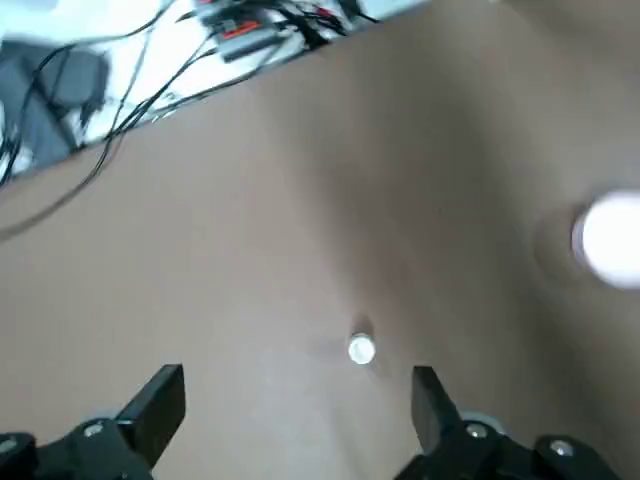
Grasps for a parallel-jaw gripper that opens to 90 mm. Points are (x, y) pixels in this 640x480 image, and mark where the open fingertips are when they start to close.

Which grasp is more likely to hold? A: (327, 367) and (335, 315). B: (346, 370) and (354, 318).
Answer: B

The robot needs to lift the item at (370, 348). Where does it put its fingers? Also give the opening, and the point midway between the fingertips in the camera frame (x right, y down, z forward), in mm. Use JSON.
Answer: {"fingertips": [[342, 353], [378, 338]], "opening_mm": 55, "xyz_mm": [55, 143, 550]}

